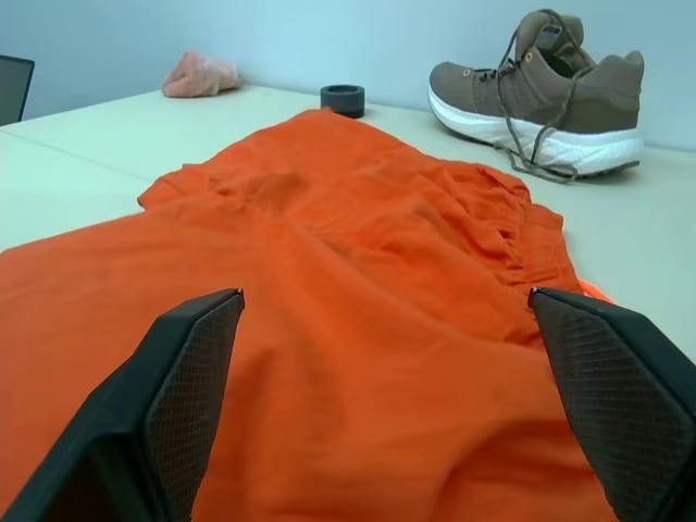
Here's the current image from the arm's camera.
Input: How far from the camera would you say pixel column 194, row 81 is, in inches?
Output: Roughly 26.9 in from the viewpoint.
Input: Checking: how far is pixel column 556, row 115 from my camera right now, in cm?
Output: The camera is 41.0 cm from pixel column 556, row 115.
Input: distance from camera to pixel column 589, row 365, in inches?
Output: Around 3.1 in.
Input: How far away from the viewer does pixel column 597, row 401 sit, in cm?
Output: 7.7 cm.
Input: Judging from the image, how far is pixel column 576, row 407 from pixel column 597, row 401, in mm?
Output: That's roughly 8 mm.
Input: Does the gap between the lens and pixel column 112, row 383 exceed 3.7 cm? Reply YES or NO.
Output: YES
